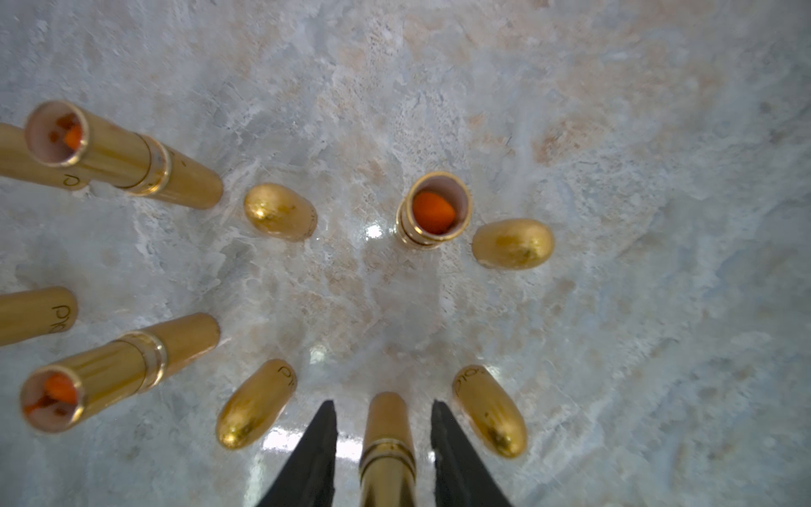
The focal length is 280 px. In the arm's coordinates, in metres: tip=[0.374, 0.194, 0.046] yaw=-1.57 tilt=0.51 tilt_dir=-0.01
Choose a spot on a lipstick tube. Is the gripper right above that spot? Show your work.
Lipstick tube: pixel (389, 440)
Spot straight below the gripper: (389, 374)
Error right in the picture ≈ 0.000 m
Error up in the picture ≈ -0.008 m
Picture right, in the arm's axes = (cos(yaw), sin(yaw)) = (cos(-1.57), sin(-1.57)) = (0.001, -1.000)
Picture up, in the arm's axes = (-sin(yaw), cos(yaw)) = (1.000, 0.001)
Move = error right * picture right + error up * picture up = 0.000 * (0.001, -1.000) + (-0.008) * (1.000, 0.001) = (-0.008, 0.000) m
New position = tip + move = (0.374, 0.194) + (-0.008, 0.000) = (0.366, 0.194) m
Distance to move = sqrt((-0.008)^2 + 0.000^2) = 0.008 m
Lined up (within 0.02 m)? 0.008 < 0.02, so yes
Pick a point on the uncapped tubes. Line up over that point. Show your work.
Uncapped tubes: pixel (435, 211)
Spot straight below the gripper: (389, 374)
Error right in the picture ≈ 0.011 m
Error up in the picture ≈ 0.060 m
Picture right, in the arm's axes = (cos(yaw), sin(yaw)) = (cos(-1.57), sin(-1.57)) = (0.001, -1.000)
Picture up, in the arm's axes = (-sin(yaw), cos(yaw)) = (1.000, 0.001)
Move = error right * picture right + error up * picture up = 0.011 * (0.001, -1.000) + 0.060 * (1.000, 0.001) = (0.060, -0.011) m
New position = tip + move = (0.374, 0.194) + (0.060, -0.011) = (0.434, 0.183) m
Distance to move = sqrt(0.060^2 + (-0.011)^2) = 0.061 m
Lined up before moving (within 0.02 m)? 0.061 >= 0.02, so no
